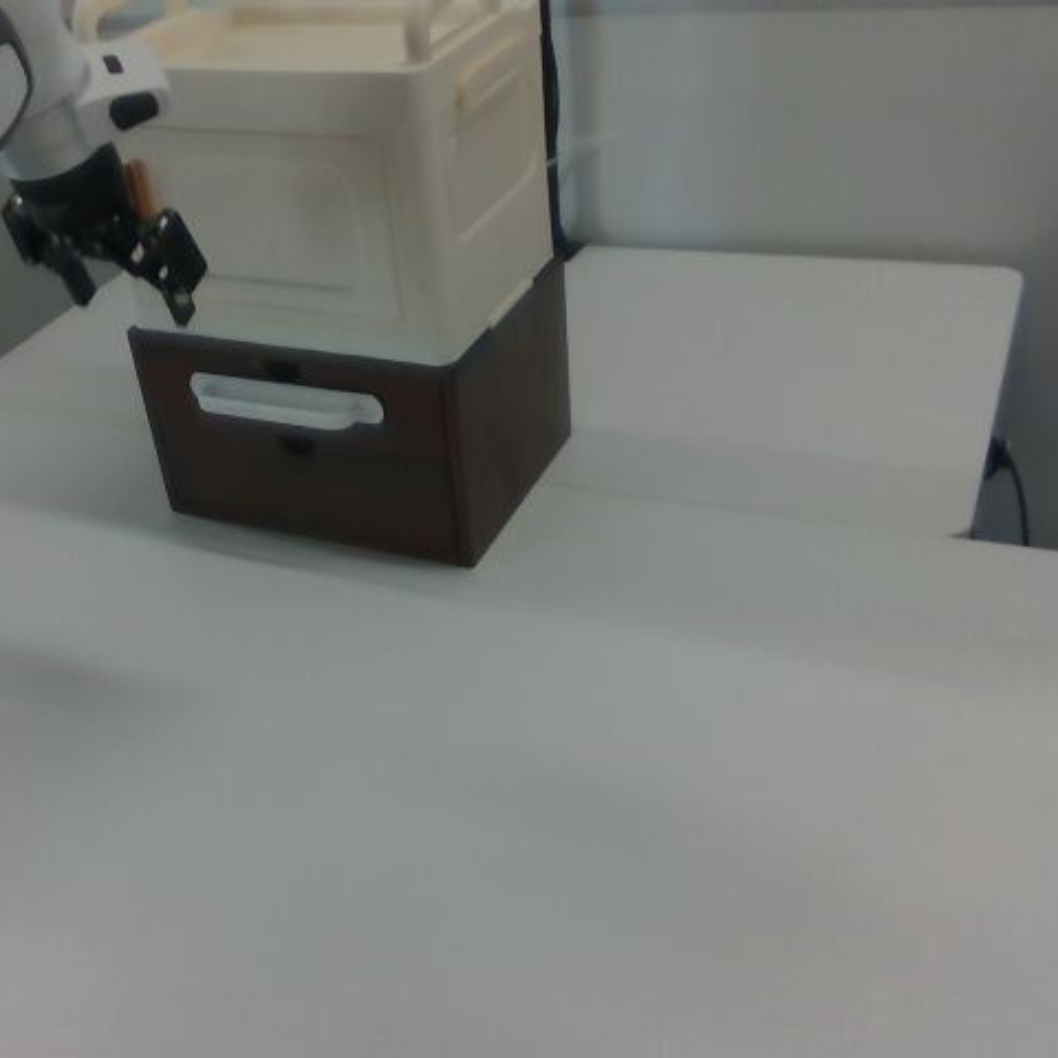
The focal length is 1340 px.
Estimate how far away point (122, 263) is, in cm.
97.3
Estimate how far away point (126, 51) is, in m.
0.90
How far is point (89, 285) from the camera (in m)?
1.06
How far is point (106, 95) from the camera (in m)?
0.87
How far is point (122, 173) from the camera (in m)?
0.94
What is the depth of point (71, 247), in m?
0.98
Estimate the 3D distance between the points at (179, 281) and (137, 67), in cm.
15.3
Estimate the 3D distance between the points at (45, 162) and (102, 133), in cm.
4.2
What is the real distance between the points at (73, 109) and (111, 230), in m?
0.11
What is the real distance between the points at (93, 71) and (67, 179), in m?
0.07
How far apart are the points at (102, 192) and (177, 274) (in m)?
0.08
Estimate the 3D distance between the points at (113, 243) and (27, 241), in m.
0.08
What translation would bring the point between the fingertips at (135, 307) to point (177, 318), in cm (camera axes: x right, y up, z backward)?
3.7, -1.3, 3.0
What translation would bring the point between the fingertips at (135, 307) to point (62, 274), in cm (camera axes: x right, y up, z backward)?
-5.4, 2.3, 1.5
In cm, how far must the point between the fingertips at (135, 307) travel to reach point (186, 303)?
6.0
